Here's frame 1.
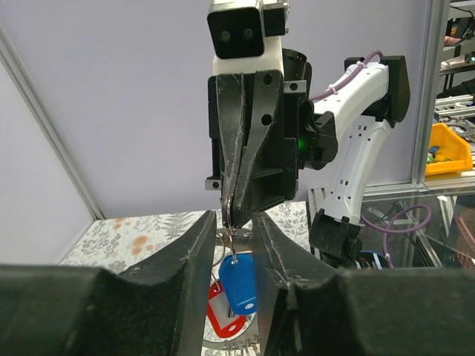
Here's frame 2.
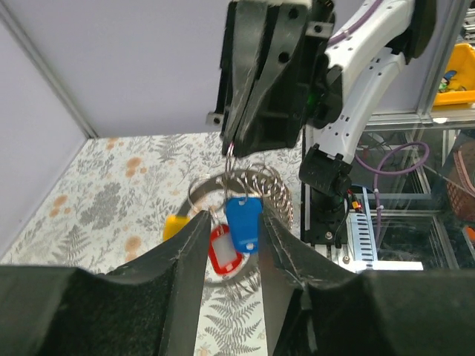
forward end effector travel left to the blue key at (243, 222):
0.010 meters
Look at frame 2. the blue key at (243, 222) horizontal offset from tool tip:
0.007 meters to the right
